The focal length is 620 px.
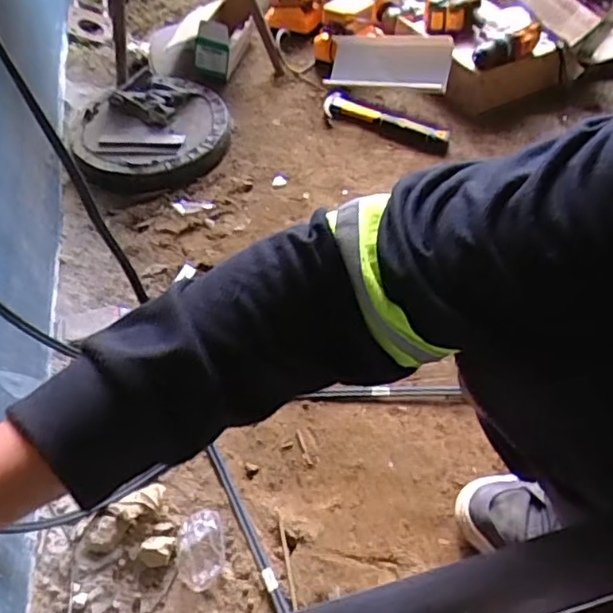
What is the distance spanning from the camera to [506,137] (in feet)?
3.742

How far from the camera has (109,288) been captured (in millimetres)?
971

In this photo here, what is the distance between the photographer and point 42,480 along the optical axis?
28.9 cm

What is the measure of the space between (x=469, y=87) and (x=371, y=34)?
0.221m

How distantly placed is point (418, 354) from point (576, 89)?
1.102 meters

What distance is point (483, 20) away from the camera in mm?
1187

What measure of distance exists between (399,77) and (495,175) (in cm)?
94.2

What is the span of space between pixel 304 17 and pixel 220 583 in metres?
1.128

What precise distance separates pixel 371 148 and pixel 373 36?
0.770 ft

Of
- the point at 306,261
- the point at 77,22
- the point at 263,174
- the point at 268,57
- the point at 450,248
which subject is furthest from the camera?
the point at 77,22

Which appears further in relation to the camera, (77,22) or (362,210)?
(77,22)

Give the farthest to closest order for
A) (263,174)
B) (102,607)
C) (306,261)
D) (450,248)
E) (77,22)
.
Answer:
1. (77,22)
2. (263,174)
3. (102,607)
4. (306,261)
5. (450,248)

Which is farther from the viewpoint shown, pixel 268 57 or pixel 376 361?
pixel 268 57

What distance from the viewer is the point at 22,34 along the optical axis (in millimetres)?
1159

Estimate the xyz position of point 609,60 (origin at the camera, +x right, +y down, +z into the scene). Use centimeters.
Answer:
(62.9, -51.0, 127.7)

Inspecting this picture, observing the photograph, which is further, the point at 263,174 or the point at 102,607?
the point at 263,174

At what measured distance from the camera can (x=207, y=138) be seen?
1.125 m

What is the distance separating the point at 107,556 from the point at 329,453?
0.287 m

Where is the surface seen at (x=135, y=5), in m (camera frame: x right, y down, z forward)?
(-0.417, -0.734, 1.499)

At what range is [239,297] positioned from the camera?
33.8 cm

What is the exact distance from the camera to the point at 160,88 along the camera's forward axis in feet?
3.899

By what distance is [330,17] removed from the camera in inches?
47.78

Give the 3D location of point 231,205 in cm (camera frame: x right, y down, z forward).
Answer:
(-13.0, -17.5, 106.3)
